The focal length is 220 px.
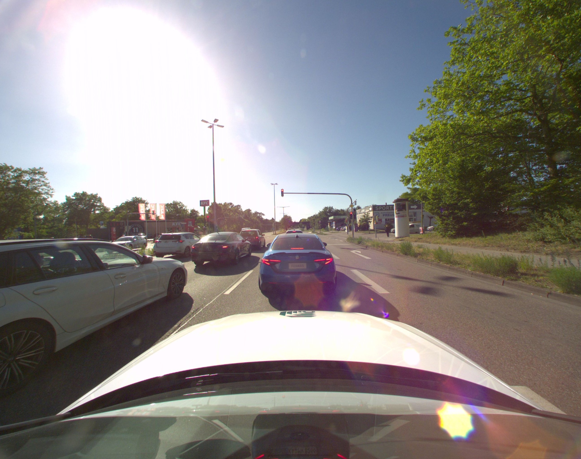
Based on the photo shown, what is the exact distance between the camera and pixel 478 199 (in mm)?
12811

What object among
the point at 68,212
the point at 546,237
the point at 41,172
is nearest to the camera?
the point at 546,237

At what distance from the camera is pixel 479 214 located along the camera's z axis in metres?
13.5

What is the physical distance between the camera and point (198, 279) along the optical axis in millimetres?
6762

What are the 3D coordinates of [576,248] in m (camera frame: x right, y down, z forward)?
(10.49, 0.75, 8.08)

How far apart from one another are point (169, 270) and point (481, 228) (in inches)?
690

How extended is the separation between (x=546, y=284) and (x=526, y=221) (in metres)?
8.28

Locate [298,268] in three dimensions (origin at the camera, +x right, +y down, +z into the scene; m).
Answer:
(0.10, 0.86, 4.73)

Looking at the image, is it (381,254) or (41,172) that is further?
(41,172)

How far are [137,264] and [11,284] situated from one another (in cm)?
163

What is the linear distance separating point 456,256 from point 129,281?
428 inches

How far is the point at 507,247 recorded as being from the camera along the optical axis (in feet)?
33.9

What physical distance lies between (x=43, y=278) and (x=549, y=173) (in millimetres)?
19369

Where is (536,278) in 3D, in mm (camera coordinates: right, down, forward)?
(6093, 1249, 5476)

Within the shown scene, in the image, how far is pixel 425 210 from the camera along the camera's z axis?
54.4ft

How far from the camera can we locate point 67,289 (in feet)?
8.59

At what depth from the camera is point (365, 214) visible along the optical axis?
175 feet

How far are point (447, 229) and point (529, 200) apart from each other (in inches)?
216

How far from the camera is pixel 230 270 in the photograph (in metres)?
8.29

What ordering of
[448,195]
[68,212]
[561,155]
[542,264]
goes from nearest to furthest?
1. [542,264]
2. [561,155]
3. [448,195]
4. [68,212]

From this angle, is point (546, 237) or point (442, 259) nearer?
point (442, 259)

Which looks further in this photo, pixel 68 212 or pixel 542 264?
pixel 68 212

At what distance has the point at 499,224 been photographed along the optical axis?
12815mm
